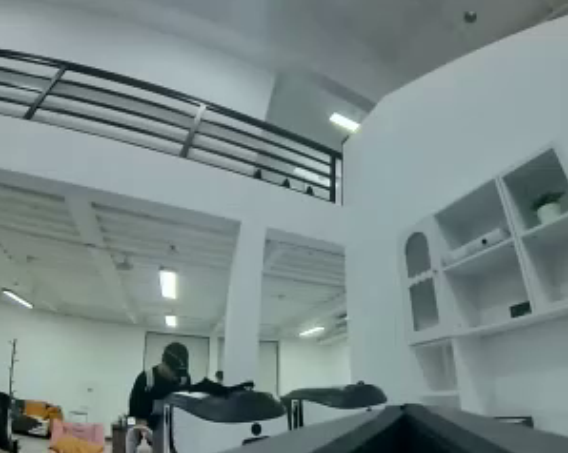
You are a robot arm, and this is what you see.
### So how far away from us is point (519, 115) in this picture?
3.8 ft.

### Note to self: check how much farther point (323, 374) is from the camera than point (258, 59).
6.7 ft.

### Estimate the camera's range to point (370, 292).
6.9 ft.

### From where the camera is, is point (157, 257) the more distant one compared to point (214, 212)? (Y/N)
Y.

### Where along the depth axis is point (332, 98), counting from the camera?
13.0 ft.

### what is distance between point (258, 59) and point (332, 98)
3.6 ft.

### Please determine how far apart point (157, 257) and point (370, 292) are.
8.8 ft.

